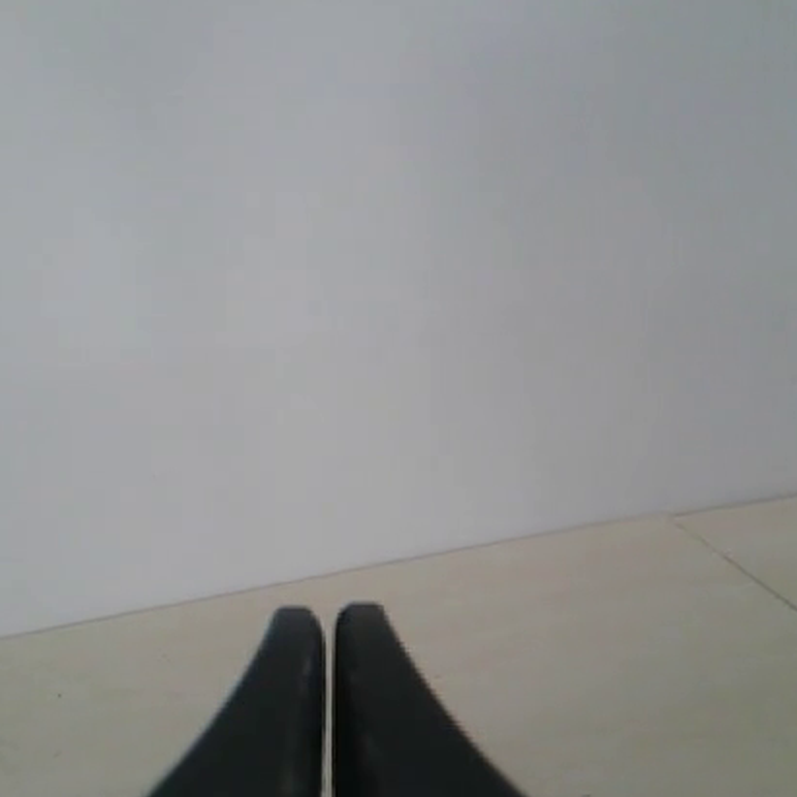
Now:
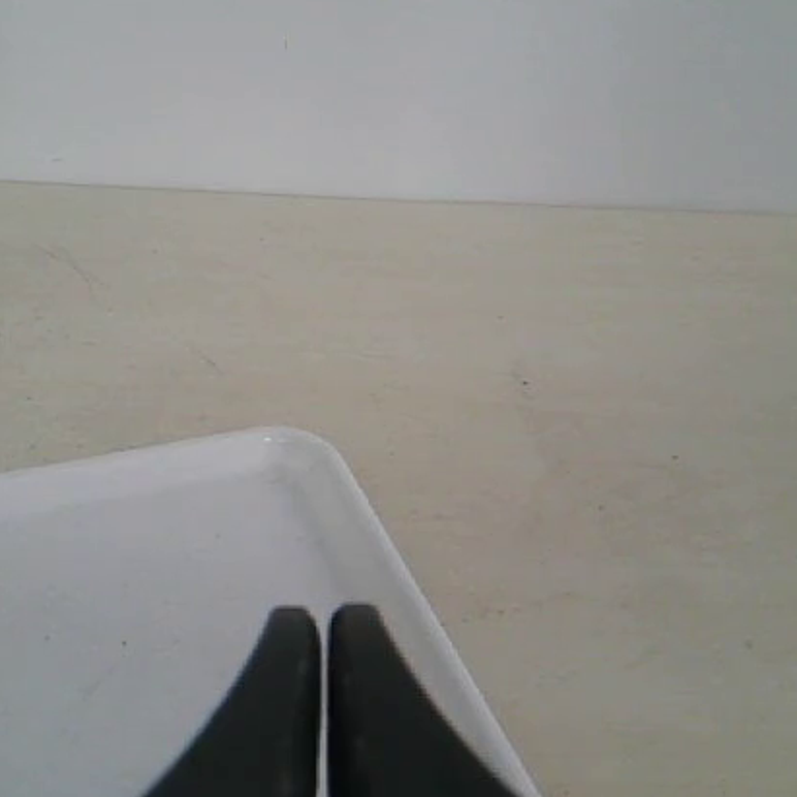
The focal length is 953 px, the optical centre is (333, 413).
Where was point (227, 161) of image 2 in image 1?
[121, 587]
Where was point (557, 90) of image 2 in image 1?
[401, 461]
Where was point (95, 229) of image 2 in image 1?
[1, 686]
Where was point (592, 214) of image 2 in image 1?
[465, 555]
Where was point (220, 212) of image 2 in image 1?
[121, 636]
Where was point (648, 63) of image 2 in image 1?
[470, 424]
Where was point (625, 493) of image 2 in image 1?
out of view
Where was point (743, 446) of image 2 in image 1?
[646, 767]
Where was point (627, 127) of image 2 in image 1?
[470, 477]
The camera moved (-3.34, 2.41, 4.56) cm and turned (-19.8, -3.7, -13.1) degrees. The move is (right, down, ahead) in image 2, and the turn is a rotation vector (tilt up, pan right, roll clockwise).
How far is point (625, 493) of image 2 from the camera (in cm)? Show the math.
In image 1: out of view, so can't triangulate
Estimated depth ≈ 42.7 cm
